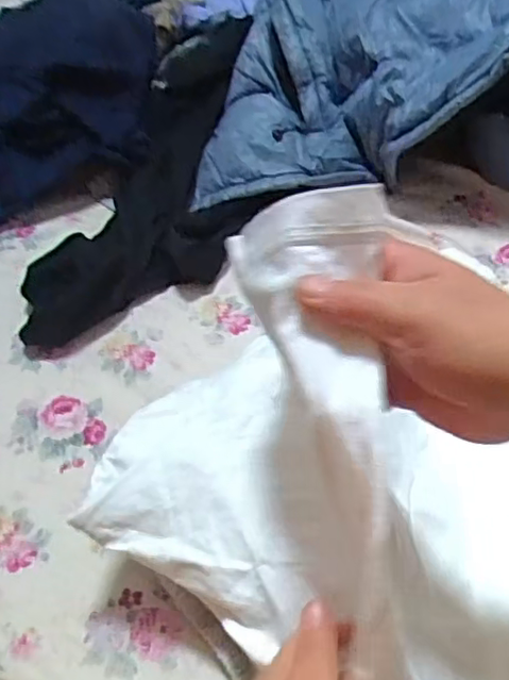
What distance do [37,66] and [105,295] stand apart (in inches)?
11.83

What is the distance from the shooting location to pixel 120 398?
61.5cm

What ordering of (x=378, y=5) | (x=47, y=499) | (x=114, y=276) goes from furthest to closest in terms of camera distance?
(x=378, y=5), (x=114, y=276), (x=47, y=499)

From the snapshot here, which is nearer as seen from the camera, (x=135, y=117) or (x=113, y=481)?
(x=113, y=481)

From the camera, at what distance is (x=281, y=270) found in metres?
0.30

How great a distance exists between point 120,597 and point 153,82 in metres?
0.62

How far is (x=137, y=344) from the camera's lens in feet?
2.15

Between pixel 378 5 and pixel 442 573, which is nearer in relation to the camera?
pixel 442 573

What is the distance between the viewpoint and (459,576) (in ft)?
1.25

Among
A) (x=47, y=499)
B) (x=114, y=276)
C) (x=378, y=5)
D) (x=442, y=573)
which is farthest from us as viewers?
(x=378, y=5)

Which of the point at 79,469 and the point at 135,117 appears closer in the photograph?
the point at 79,469

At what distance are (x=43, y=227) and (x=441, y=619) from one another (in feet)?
2.06

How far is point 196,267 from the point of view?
0.70 m

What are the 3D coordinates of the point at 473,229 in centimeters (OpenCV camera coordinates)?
(23.6, -11.8, 70.9)

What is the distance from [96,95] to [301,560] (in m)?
0.61

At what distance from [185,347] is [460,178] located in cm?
38.0

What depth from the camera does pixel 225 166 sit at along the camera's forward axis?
0.76m

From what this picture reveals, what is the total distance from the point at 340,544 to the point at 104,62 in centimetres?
64.1

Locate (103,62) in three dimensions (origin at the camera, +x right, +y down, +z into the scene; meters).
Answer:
(-0.170, -0.315, 0.807)

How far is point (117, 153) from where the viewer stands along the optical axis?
808 mm

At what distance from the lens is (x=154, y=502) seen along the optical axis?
424 millimetres

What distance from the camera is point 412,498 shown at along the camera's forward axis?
0.40 meters

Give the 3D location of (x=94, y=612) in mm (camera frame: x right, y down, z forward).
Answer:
(-115, 196, 476)
